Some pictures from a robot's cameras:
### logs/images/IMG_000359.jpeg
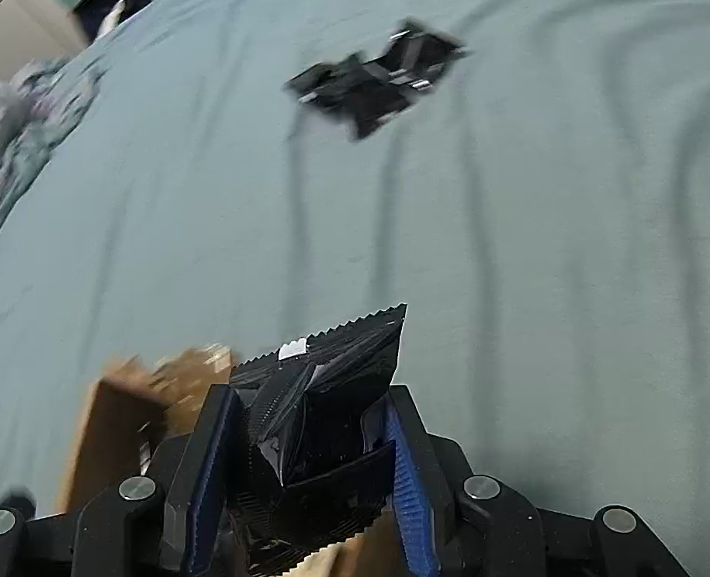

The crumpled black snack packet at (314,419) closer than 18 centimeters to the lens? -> yes
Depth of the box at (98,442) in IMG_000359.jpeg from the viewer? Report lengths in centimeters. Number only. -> 23.9
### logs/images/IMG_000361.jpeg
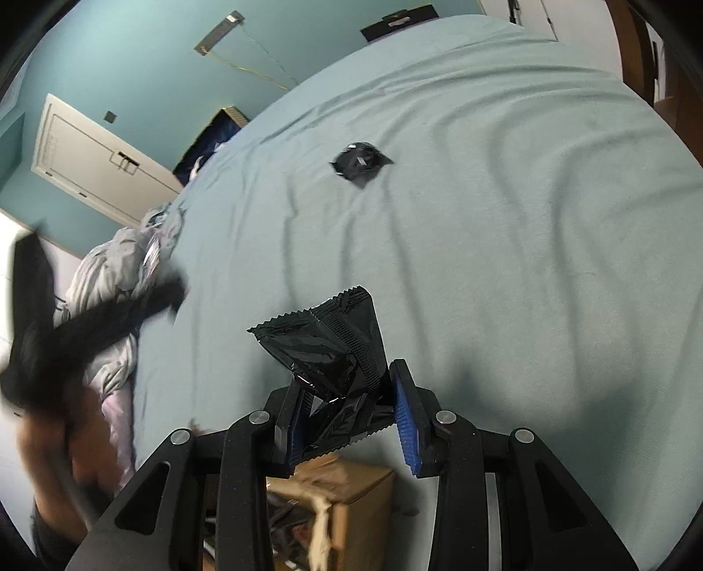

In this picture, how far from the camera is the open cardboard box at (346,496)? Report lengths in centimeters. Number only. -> 11.2
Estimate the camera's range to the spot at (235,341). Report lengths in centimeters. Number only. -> 31.5
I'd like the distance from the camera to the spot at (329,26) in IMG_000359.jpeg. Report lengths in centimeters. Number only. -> 45.7
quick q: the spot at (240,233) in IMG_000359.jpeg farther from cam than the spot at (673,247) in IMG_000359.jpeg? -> yes
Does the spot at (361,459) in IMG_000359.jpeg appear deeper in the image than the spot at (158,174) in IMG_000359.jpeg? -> no
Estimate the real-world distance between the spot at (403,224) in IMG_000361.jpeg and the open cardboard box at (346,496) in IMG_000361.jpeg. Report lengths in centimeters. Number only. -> 21.9
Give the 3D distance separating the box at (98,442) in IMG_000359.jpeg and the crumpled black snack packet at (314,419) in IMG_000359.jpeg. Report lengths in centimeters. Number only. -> 19.9
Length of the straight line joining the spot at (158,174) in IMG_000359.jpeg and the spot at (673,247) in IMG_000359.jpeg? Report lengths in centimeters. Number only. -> 45.6
